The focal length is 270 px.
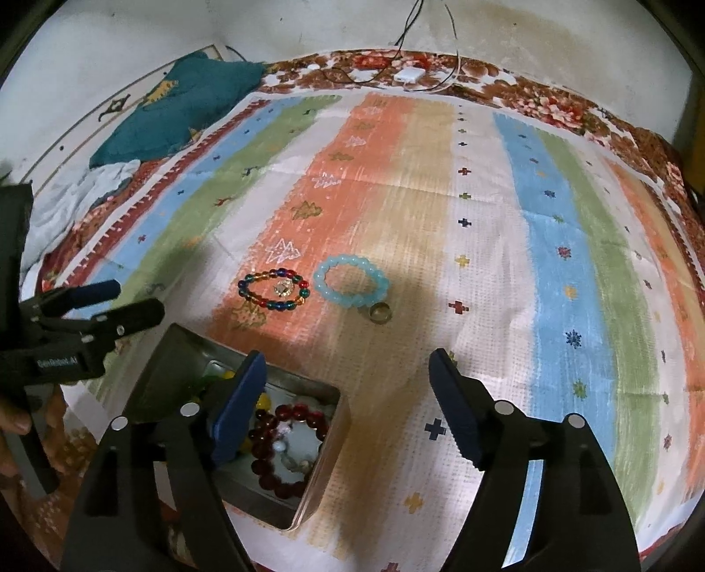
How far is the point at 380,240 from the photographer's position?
0.291m

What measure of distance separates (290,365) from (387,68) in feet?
3.082

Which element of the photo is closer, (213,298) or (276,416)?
(276,416)

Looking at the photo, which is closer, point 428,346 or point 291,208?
point 428,346

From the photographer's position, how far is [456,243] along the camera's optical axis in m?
0.281

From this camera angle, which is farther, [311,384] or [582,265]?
[582,265]

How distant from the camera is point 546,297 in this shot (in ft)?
0.761

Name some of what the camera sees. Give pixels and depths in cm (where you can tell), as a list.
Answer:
- dark red bracelet [282,444]
- striped cloth [551,246]: 26.7 cm

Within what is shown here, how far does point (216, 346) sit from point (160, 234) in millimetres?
293

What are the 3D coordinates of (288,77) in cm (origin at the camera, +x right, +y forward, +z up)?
(-21.8, 70.9, 73.0)

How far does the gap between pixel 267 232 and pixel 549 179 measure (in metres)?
0.458

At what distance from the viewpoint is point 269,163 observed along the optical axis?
408mm

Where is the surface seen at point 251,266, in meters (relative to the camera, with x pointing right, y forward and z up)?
(-0.109, 0.283, 0.024)

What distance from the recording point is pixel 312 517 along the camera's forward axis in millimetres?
145

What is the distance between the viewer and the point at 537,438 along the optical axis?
0.059 m

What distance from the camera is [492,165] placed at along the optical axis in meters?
0.367

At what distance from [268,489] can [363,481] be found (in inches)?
2.90

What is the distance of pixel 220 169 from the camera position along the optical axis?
1.382ft
